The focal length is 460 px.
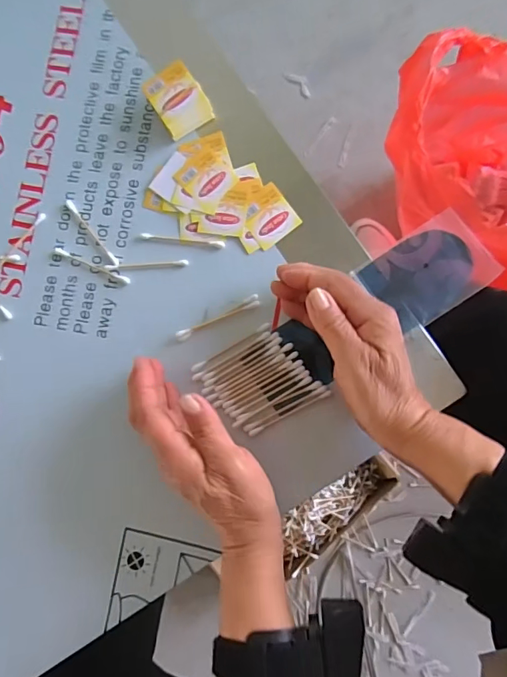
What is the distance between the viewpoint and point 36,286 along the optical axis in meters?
0.406

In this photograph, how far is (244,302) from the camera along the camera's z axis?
1.245 ft

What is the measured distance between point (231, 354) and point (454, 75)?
19.35 inches

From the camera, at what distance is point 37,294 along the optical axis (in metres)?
0.405

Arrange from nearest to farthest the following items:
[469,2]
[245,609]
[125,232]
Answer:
1. [245,609]
2. [125,232]
3. [469,2]

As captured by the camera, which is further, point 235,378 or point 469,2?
point 469,2

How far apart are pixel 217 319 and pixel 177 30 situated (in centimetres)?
30.8

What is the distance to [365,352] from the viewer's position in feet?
0.955

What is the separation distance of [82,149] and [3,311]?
0.159 meters

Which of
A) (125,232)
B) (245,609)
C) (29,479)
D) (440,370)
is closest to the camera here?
(245,609)

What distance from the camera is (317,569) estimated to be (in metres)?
0.788

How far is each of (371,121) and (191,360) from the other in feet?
2.154

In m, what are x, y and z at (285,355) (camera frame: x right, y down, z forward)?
(0.026, 0.014, 0.372)

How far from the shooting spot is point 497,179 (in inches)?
29.98

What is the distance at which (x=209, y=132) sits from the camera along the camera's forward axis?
399 millimetres

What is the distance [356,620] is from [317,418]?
0.456 ft

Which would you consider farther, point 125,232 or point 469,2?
point 469,2

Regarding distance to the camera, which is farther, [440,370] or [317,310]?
[440,370]

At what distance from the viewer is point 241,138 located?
1.287 ft

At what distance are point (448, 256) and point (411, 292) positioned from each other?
0.039m

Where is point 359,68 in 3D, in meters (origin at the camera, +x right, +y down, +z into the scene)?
(0.194, -0.492, 0.844)

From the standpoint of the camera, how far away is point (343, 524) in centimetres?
72.8

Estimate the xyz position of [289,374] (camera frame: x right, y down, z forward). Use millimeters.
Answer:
(29, 29, 371)
